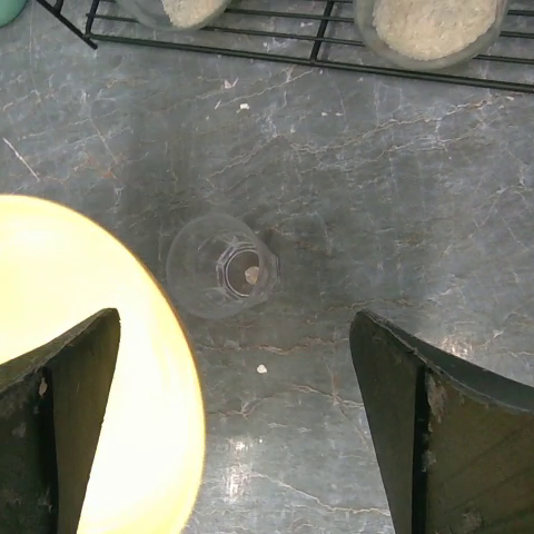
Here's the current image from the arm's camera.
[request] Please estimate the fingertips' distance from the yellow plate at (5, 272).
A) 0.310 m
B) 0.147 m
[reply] B)
